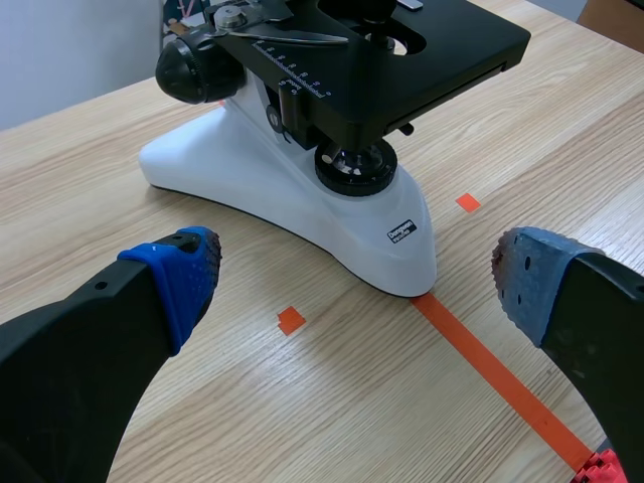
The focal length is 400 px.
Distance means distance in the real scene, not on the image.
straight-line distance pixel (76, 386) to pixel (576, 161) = 0.504 metres
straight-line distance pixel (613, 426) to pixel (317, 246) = 0.268 metres
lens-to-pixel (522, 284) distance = 0.108 metres
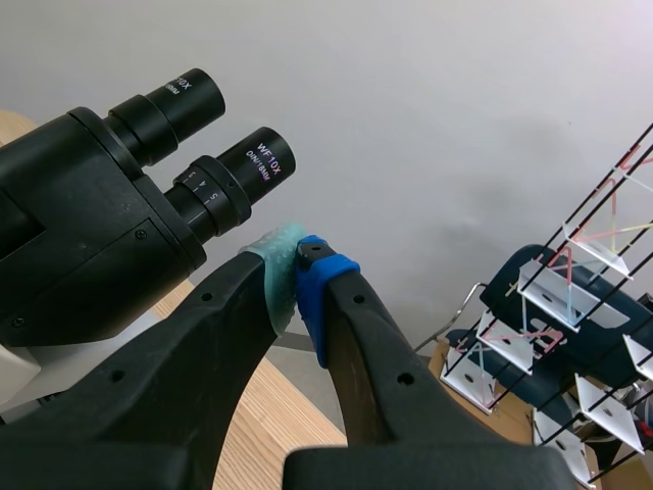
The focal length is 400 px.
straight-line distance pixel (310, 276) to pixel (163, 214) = 0.080 metres
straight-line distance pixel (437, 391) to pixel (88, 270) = 0.131 metres
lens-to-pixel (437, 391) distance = 0.063 metres
